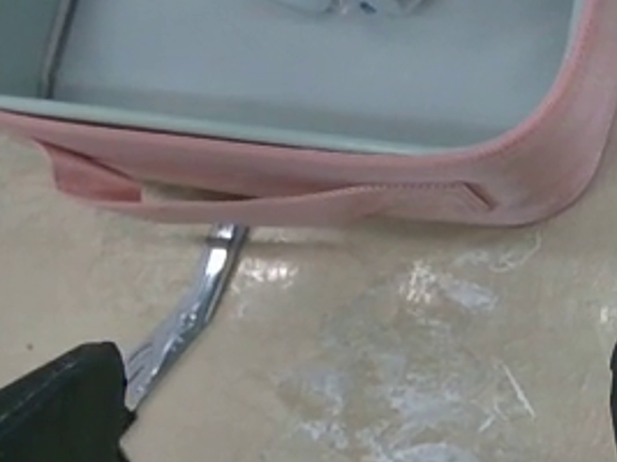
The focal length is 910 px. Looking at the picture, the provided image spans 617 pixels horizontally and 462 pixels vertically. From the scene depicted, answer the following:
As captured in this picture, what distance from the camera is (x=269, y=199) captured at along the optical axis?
29.8 cm

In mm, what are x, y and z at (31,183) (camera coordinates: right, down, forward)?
(-123, -21, 414)

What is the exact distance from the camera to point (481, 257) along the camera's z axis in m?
0.329

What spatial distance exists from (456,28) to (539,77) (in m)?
0.038

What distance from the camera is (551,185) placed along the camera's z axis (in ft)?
0.947

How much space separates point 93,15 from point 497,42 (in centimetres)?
18.3

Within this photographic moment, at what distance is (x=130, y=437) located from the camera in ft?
1.214

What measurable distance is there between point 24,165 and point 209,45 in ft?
0.342

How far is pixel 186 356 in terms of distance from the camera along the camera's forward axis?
1.204ft

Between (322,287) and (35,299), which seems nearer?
(322,287)

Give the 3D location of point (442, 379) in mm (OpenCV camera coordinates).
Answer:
(49, 54, 325)

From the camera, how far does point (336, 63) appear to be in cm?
35.9

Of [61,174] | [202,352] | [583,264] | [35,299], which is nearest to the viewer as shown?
[583,264]

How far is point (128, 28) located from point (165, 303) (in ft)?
0.400

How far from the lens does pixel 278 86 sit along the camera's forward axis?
0.367 metres

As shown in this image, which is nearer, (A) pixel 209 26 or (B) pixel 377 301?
(B) pixel 377 301

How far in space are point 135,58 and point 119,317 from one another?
0.111m

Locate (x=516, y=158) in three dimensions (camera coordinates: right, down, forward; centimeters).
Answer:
(5.9, -2.0, 25.4)

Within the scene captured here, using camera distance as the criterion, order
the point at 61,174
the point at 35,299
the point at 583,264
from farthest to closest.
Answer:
the point at 35,299, the point at 61,174, the point at 583,264

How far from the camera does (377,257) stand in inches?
13.55

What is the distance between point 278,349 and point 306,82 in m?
0.106

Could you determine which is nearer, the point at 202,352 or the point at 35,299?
the point at 202,352

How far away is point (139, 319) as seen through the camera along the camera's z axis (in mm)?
379
